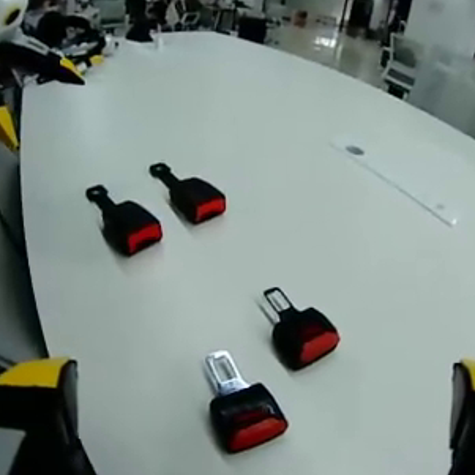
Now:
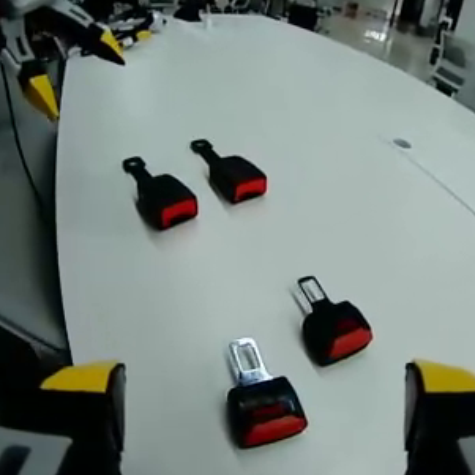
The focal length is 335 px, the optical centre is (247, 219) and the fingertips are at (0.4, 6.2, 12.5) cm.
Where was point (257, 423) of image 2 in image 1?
[240, 428]
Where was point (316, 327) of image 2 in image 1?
[285, 334]
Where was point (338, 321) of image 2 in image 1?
[305, 327]
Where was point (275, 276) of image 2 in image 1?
[241, 291]
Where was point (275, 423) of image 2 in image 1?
[257, 427]
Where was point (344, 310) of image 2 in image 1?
[310, 316]
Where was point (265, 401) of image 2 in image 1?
[246, 408]
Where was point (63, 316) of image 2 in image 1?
[44, 341]
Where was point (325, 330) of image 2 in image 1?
[294, 336]
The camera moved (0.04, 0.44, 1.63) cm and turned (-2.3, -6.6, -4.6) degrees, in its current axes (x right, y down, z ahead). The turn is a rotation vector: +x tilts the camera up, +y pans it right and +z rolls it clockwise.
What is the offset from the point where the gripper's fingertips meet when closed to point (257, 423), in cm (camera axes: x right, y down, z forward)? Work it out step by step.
Match in image 1: (240, 428)
Lens distortion: too large to triangulate
Estimated depth ≈ 19.8 cm
Right of the camera ≈ 0.6 cm
Down from the camera ≈ 13.9 cm
From the fingertips = (right, down, depth) - fingertips = (0.6, 13.9, 19.8) - (0.4, 6.2, 12.5) = (0.2, 7.7, 7.3) cm
Between the fingers? no
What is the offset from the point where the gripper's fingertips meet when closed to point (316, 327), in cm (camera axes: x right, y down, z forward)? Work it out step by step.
Match in image 1: (285, 334)
Lens distortion: small
Corrected for the turn = (285, 334) rotated by (2.3, 6.6, 4.6) degrees = (315, 325)
Shift in y = 325 - 327 = -2 px, too small to triangulate
Estimated depth ≈ 26.6 cm
Right of the camera ≈ 5.7 cm
Down from the camera ≈ 9.1 cm
From the fingertips = (right, down, depth) - fingertips = (5.7, 9.1, 26.6) - (0.4, 6.2, 12.5) = (5.3, 2.9, 14.1) cm
Between the fingers? no
